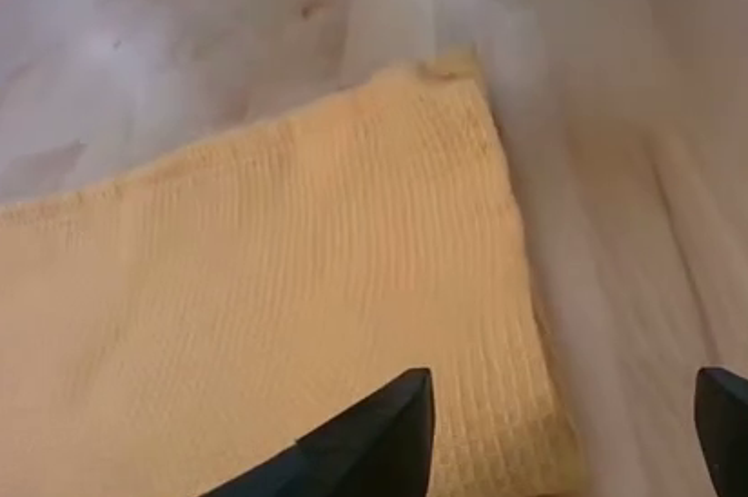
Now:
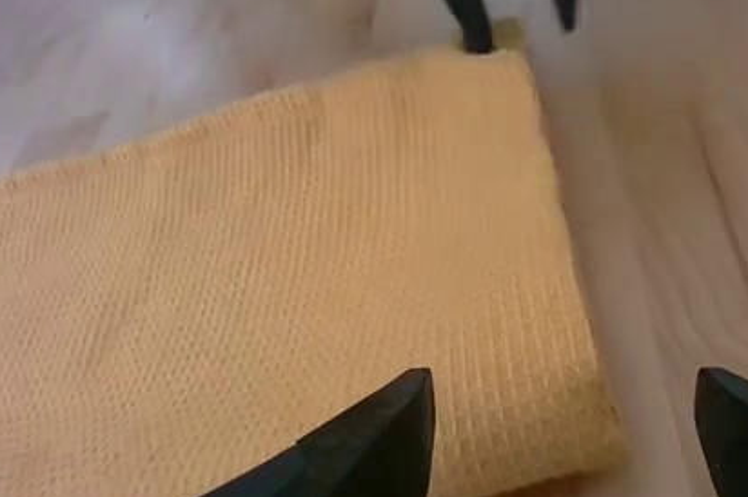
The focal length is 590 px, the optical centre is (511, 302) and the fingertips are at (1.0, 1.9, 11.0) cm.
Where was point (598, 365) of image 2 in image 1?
[553, 401]
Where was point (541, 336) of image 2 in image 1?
[502, 375]
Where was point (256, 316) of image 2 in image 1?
[235, 348]
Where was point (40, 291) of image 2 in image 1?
[21, 325]
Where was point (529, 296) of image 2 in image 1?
[491, 336]
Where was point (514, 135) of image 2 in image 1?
[475, 166]
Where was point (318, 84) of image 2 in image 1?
[289, 117]
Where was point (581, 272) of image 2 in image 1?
[541, 306]
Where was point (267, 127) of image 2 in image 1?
[241, 162]
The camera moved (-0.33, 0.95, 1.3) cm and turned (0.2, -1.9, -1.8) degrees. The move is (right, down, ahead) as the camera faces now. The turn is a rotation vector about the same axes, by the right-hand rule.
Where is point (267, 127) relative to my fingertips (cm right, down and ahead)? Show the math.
In image 1: (241, 162)
Lens distortion: small
Corrected for the turn = (241, 162) rotated by (-0.2, 1.9, 1.8) degrees = (269, 158)
Parallax in y = 158 - 127 = 31 px
Pixels from centre = 158 - 302 = -144 px
Depth = (focal length * move down - pixels from centre * move ahead) / parallax = (590 * 0.95 - (-144) * 1.3) / 31 = (560.5 - (-187.2)) / 31 = 747.7 / 31 = 24.1 cm
Right of the camera = (x - centre x) * depth / focal length = (267 - 511) * 24.1 / 590 = -10.0 cm
Down from the camera = (y - centre y) * depth / focal length = (127 - 302) * 24.1 / 590 = -7.1 cm
Offset = (right, down, depth) - fingertips = (-10.0, -7.1, 24.1) - (1.0, 1.9, 11.0) = (-11.0, -9.0, 13.1) cm
Between the fingers? no
